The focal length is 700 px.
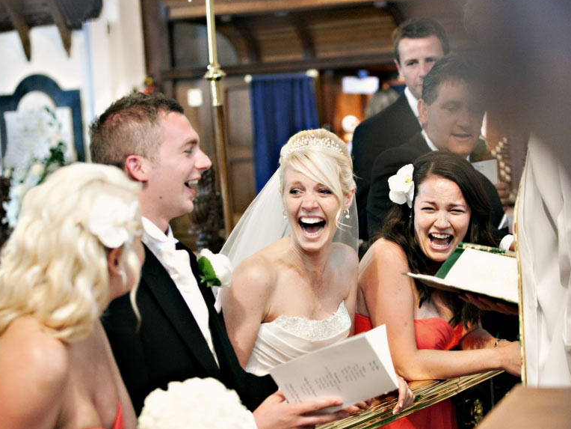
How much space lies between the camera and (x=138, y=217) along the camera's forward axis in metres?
1.51

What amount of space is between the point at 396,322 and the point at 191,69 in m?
6.61

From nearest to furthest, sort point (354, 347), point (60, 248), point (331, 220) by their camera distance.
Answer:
point (60, 248)
point (354, 347)
point (331, 220)

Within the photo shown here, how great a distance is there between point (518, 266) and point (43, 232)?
1007mm

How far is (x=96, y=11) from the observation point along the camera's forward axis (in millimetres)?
8519

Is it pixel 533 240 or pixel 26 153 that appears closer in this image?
pixel 533 240

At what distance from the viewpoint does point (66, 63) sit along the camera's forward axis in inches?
343

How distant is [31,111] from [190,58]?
2.03 metres

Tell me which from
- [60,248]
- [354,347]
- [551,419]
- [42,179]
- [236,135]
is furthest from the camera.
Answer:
[236,135]

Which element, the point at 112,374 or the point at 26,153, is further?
the point at 26,153

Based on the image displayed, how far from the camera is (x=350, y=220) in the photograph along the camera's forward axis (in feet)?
10.5

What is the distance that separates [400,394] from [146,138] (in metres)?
1.15

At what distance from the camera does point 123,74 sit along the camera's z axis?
8.64m

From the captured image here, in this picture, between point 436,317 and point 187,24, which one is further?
point 187,24

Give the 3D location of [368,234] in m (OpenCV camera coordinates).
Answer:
(0.44, 0.11, 3.76)

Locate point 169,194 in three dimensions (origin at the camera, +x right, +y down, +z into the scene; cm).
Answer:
(-36, -6, 219)

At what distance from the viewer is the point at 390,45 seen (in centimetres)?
811

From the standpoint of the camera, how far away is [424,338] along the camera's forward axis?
267 cm

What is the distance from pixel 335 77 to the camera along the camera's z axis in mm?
8850

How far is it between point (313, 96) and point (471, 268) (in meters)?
6.34

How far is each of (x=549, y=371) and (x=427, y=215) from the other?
4.75ft

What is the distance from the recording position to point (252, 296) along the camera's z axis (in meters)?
2.47

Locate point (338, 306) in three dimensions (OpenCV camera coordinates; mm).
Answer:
(203, 354, 2708)
